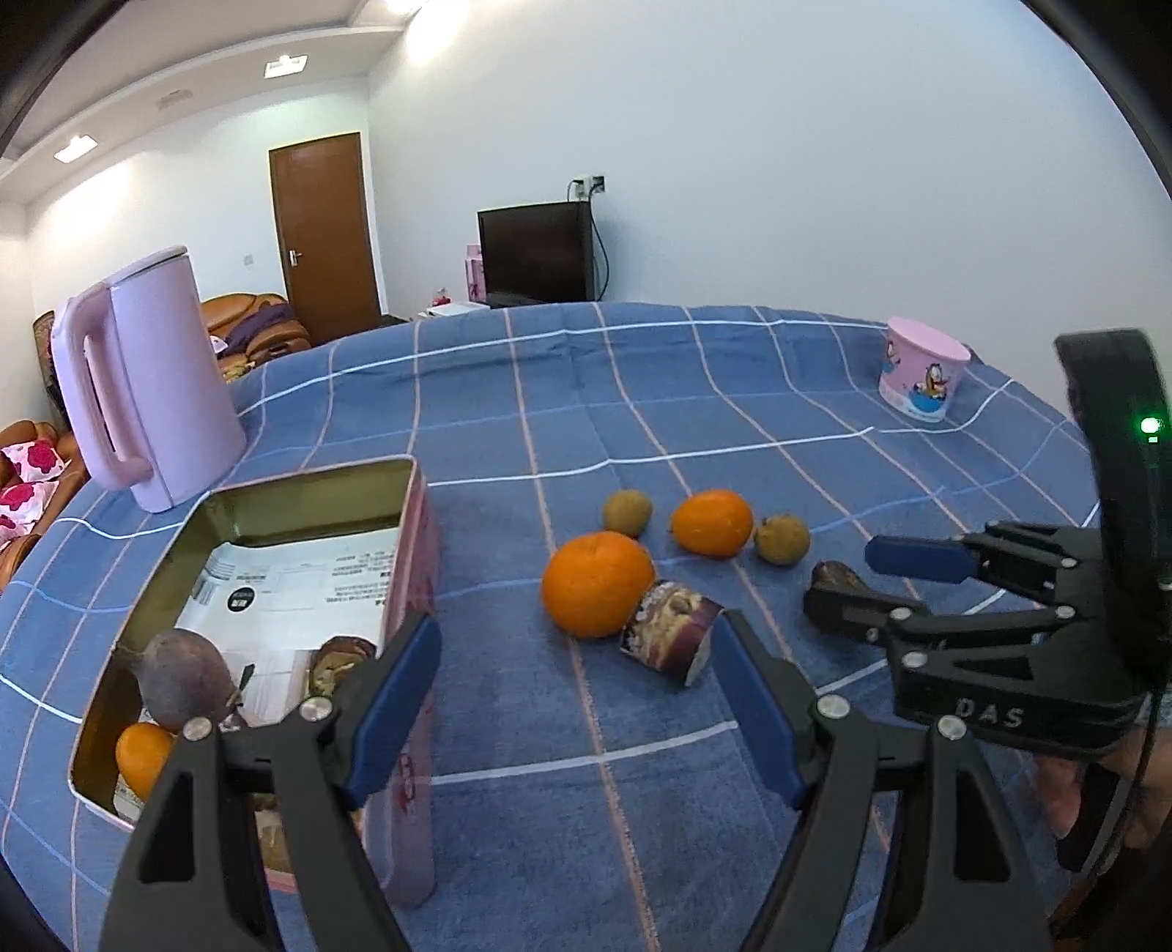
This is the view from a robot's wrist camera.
Operator: Measured side to side, is the orange @ (595, 580) larger than 7 cm?
Robot: No
Operator: depth of the orange @ (595, 580)
(in centimetres)
Robot: 16.5 cm
Operator: The pink cartoon cup — depth (centimetres)?
Robot: 31.7 cm
